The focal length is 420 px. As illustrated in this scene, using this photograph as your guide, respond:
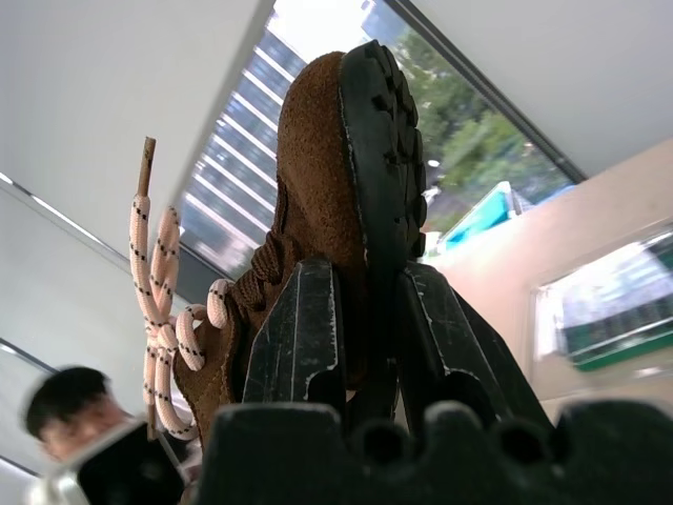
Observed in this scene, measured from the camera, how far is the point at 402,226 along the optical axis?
94 millimetres

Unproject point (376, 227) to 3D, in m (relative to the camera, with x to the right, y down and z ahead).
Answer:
(0.010, -0.006, 0.092)

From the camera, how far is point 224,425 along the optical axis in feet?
0.180

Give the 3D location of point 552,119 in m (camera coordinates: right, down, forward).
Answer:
(0.453, -0.274, 0.845)

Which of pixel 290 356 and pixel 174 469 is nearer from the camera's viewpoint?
pixel 290 356

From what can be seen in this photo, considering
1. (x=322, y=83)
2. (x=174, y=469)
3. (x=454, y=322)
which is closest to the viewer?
(x=454, y=322)

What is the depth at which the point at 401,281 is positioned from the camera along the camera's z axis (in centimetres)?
8.7

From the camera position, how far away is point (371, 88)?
0.322 ft

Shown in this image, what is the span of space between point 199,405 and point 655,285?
0.401 meters

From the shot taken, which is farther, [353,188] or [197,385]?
[197,385]

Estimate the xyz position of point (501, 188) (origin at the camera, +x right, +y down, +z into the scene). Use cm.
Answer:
(47.6, -18.0, 116.4)

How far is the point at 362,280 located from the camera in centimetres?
9.2

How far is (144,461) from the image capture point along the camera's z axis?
176 millimetres

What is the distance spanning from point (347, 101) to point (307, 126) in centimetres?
1.1

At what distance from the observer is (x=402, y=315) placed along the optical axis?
8.4 centimetres

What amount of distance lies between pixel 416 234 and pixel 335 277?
0.103 feet

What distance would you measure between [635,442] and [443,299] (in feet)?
0.115

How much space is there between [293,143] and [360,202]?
24 millimetres

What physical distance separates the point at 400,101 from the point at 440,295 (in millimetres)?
56

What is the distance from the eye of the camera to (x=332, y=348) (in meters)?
0.065

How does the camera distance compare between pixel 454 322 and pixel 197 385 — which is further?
pixel 197 385

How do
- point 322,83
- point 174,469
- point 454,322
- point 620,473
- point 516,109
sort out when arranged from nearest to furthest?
point 620,473 → point 454,322 → point 322,83 → point 174,469 → point 516,109

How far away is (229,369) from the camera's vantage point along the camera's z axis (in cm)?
11.7
